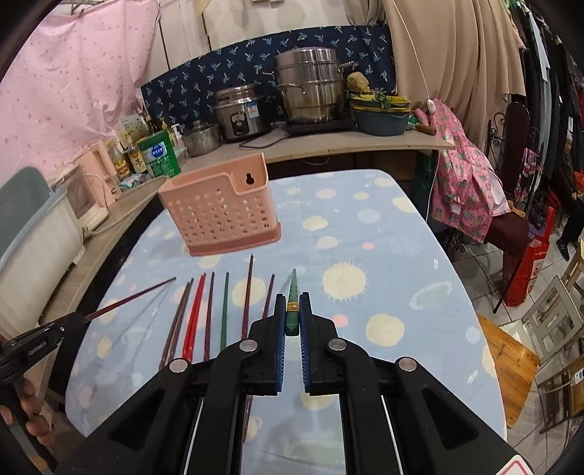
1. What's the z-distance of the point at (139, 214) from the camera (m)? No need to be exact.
0.59 m
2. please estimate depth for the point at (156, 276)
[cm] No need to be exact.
39 cm
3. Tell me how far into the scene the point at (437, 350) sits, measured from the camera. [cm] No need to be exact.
20 cm
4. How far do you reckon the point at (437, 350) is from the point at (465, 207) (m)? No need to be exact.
0.85 m
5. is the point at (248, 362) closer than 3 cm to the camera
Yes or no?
no
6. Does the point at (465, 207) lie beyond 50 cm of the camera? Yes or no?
yes
